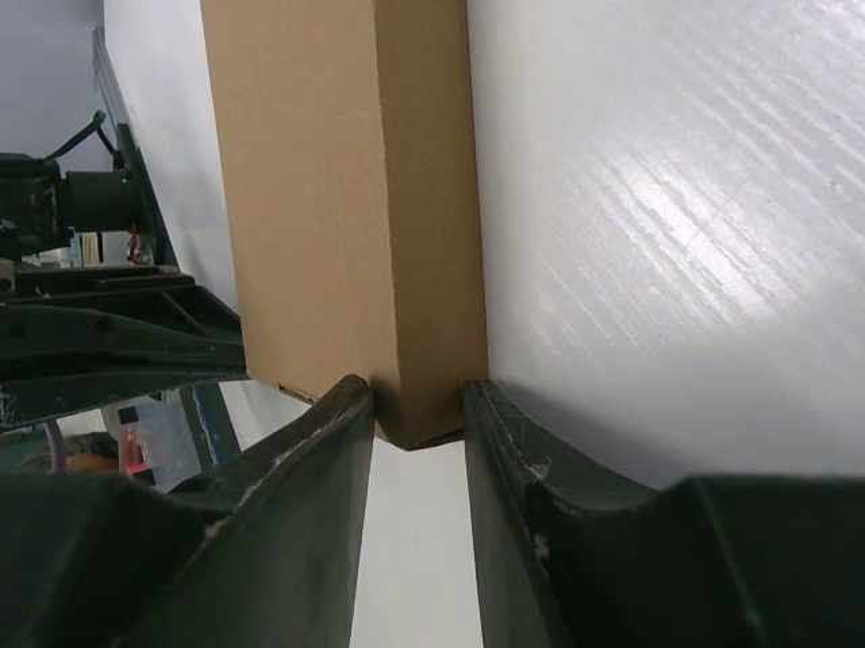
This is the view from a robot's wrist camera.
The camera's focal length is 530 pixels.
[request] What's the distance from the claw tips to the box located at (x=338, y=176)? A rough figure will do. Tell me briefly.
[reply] Right now, the box located at (x=338, y=176) is 7 cm from the gripper tips.
